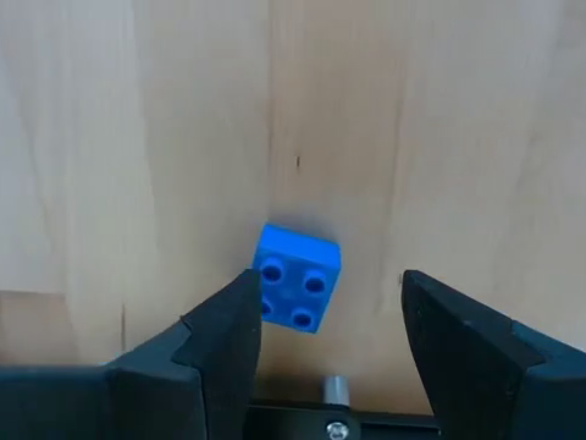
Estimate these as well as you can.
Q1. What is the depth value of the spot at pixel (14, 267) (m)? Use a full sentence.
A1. From where the picture was taken, the spot at pixel (14, 267) is about 0.168 metres away.

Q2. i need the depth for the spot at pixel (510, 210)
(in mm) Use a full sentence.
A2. In camera coordinates, the spot at pixel (510, 210) has a depth of 152 millimetres.

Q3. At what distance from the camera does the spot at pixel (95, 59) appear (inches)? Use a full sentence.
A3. The spot at pixel (95, 59) lies at roughly 5.4 inches from the camera.

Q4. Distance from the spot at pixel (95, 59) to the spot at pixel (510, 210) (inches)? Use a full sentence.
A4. The distance separating the spot at pixel (510, 210) and the spot at pixel (95, 59) is roughly 6.4 inches.

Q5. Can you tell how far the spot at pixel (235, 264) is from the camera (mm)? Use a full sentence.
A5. The depth of the spot at pixel (235, 264) is 164 millimetres.

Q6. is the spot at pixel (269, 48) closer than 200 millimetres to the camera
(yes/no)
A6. yes

